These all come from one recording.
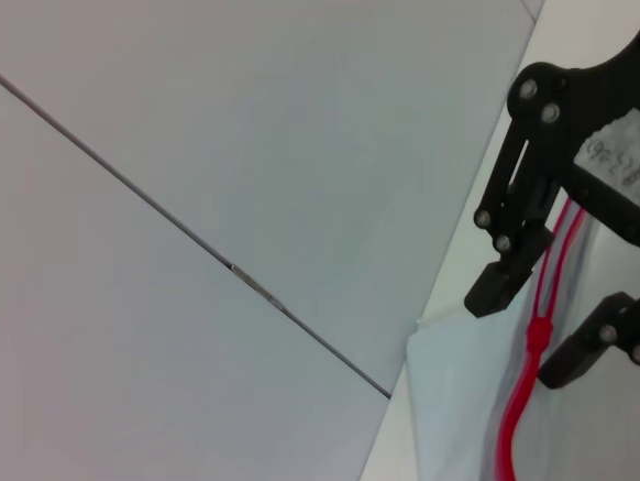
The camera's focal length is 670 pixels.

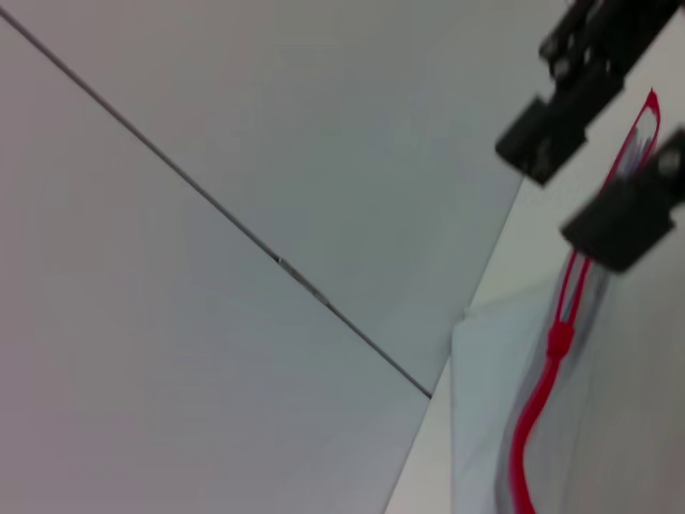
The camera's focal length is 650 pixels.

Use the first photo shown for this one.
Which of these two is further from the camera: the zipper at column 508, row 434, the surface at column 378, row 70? the surface at column 378, row 70
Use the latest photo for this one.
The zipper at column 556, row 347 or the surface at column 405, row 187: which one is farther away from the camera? the surface at column 405, row 187
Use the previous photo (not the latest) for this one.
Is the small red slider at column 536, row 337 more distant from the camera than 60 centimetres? nope
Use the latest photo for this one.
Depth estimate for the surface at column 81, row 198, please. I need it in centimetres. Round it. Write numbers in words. thirty-three centimetres
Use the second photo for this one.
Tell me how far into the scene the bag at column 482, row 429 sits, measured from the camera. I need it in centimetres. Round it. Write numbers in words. forty-three centimetres
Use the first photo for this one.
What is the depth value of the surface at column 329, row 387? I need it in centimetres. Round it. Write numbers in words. forty-five centimetres
